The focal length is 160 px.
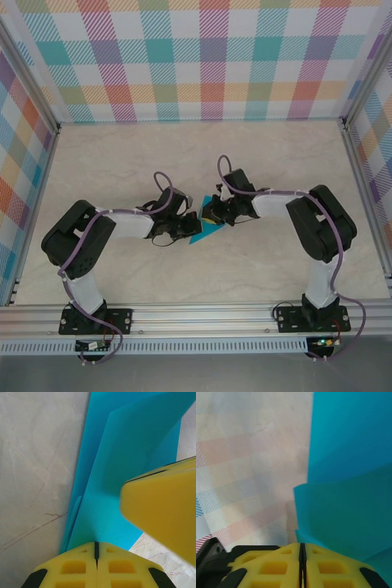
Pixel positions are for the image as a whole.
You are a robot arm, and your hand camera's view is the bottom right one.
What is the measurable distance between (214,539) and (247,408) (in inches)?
4.89

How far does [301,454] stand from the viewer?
9.3 centimetres

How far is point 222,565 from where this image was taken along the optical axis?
0.373 feet

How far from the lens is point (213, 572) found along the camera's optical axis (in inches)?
4.41

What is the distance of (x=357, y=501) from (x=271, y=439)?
7.0 cm

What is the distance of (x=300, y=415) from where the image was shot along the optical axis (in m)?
0.083

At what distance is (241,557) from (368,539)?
9.0cm

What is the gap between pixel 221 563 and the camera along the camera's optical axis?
11.6cm

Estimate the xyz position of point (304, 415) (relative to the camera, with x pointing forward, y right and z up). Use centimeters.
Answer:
(8.1, 0.6, 3.7)

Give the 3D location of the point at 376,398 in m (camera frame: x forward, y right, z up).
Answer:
(0.054, 0.028, 0.031)

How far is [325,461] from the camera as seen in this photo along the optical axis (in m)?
0.080

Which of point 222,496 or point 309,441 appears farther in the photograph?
point 222,496

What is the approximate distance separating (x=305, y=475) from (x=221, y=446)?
139mm

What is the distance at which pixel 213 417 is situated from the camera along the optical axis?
17.7 centimetres

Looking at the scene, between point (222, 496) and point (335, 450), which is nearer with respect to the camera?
point (335, 450)

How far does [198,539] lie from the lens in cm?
61.5

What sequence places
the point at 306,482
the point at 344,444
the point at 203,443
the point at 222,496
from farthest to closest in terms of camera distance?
the point at 222,496 > the point at 203,443 > the point at 306,482 > the point at 344,444
